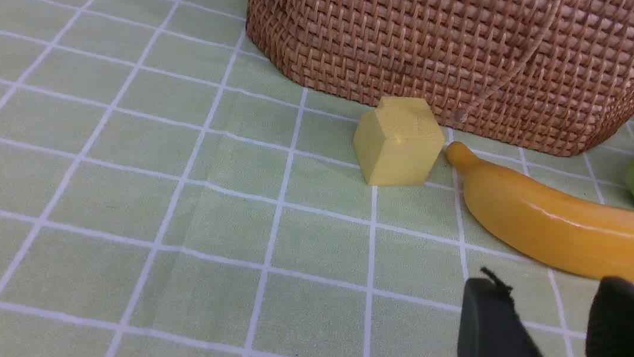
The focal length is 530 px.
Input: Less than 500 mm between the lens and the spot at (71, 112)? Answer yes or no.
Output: yes
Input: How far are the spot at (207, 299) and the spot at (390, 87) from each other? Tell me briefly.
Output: Close to 166 mm.
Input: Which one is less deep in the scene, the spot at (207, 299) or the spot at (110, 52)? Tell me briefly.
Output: Closer: the spot at (207, 299)
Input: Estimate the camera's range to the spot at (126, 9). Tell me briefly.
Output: The spot at (126, 9) sits about 328 mm away.
